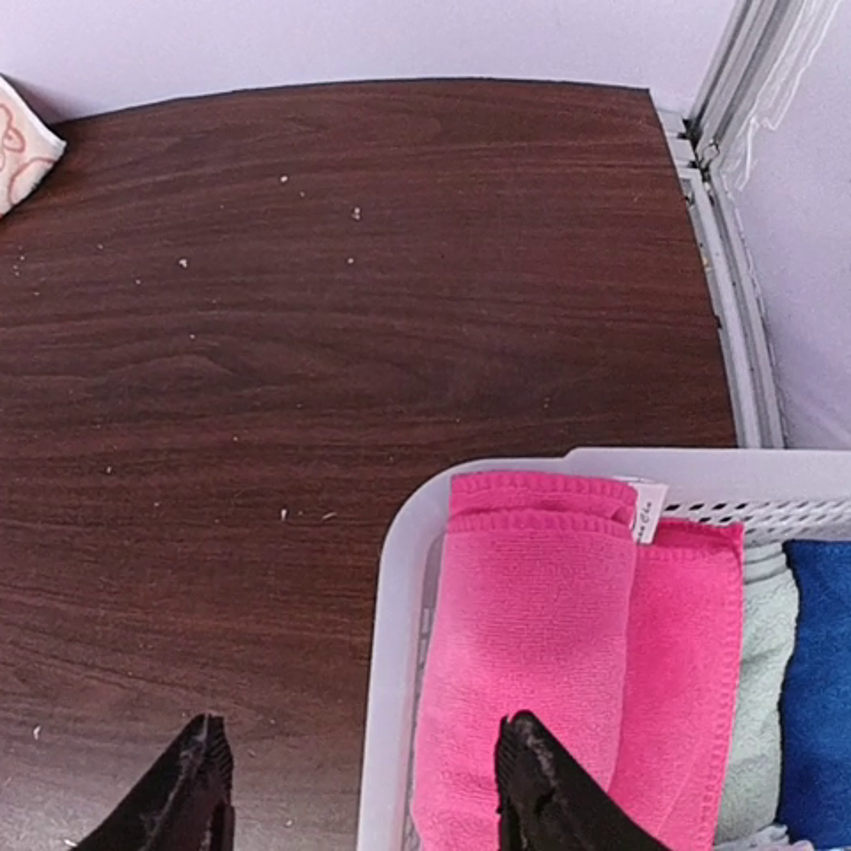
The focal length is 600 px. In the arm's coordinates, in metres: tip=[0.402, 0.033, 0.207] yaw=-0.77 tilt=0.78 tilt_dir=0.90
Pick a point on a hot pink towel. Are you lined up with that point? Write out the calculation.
Hot pink towel: at (541, 550)
Where the gripper would land if lowered straight down: (390, 696)
Gap right in the image ≈ 0.044 m
Gap up in the image ≈ 0.040 m
Image right, in the arm's axes = (cos(yaw), sin(yaw)) = (cos(-0.77), sin(-0.77)) = (0.718, -0.696)
Image up, in the arm's axes = (-sin(yaw), cos(yaw)) = (0.696, 0.718)
Move = gap right * image right + gap up * image up = 0.044 * (0.718, -0.696) + 0.040 * (0.696, 0.718) = (0.059, -0.002) m
Target = tip + move = (0.402, 0.033) + (0.059, -0.002) = (0.461, 0.031) m
Distance to move = sqrt(0.059^2 + (-0.002)^2) = 0.059 m
Lined up (within 0.02 m)? 0.059 >= 0.02, so no
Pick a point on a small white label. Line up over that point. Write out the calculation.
Small white label: at (651, 491)
Where the gripper would land if lowered straight down: (390, 696)
Gap right in the image ≈ 0.092 m
Gap up in the image ≈ 0.062 m
Image right, in the arm's axes = (cos(yaw), sin(yaw)) = (cos(-0.77), sin(-0.77)) = (0.718, -0.696)
Image up, in the arm's axes = (-sin(yaw), cos(yaw)) = (0.696, 0.718)
Move = gap right * image right + gap up * image up = 0.092 * (0.718, -0.696) + 0.062 * (0.696, 0.718) = (0.109, -0.020) m
Target = tip + move = (0.402, 0.033) + (0.109, -0.020) = (0.511, 0.013) m
Distance to move = sqrt(0.109^2 + (-0.020)^2) = 0.111 m
Lined up to begin with (within 0.02 m)? 0.111 >= 0.02, so no
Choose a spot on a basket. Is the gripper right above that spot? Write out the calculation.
Basket: at (789, 495)
Where the gripper would land if lowered straight down: (390, 696)
Gap right in the image ≈ 0.155 m
Gap up in the image ≈ 0.056 m
Image right, in the arm's axes = (cos(yaw), sin(yaw)) = (cos(-0.77), sin(-0.77)) = (0.718, -0.696)
Image up, in the arm's axes = (-sin(yaw), cos(yaw)) = (0.696, 0.718)
Move = gap right * image right + gap up * image up = 0.155 * (0.718, -0.696) + 0.056 * (0.696, 0.718) = (0.150, -0.068) m
Target = tip + move = (0.402, 0.033) + (0.150, -0.068) = (0.552, -0.035) m
Distance to move = sqrt(0.150^2 + (-0.068)^2) = 0.165 m
Lined up (within 0.02 m)? 0.165 >= 0.02, so no
